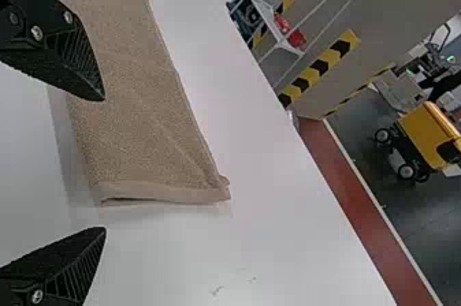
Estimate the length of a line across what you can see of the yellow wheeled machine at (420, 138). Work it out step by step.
Actual span ≈ 74.8 cm
Opposite edges: (406, 115), (439, 170)
Span in pixels = sqrt((439 - 406)^2 + (170 - 115)^2) = 64 px
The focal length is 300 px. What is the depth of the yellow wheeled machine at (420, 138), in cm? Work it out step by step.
Distance = focal length * actual span / span in pixels = 300 * 74.8 / 64 = 350.6 cm
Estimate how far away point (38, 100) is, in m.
0.283
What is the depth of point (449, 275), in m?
2.889
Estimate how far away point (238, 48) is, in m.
0.638
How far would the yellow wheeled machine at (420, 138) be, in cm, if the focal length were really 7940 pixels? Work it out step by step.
Distance = focal length * actual span / span in pixels = 7940 * 74.8 / 64 = 9279.9 cm
